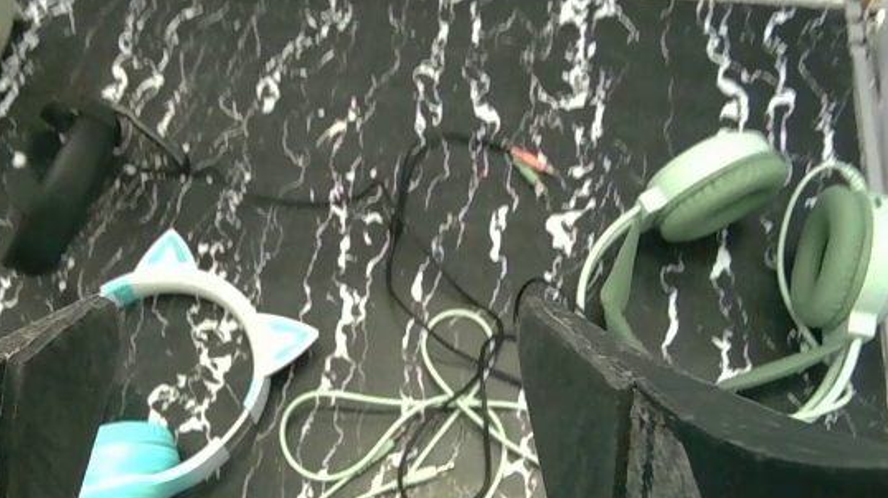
Camera distance of the sage-green headphones in cm?
50.1
Do you need to move left to be aligned with the sage-green headphones? Yes or no?
no
